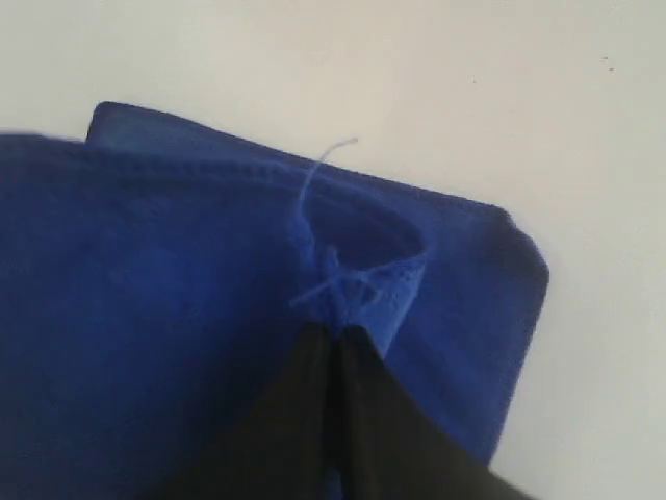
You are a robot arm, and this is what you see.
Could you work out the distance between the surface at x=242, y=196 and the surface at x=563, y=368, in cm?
18 centimeters
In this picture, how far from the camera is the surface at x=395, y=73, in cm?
28 centimeters
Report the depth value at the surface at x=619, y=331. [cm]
22 centimeters
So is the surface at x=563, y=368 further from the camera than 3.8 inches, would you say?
Yes
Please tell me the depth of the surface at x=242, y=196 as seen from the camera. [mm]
291 millimeters
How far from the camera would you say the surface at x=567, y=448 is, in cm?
22 centimeters
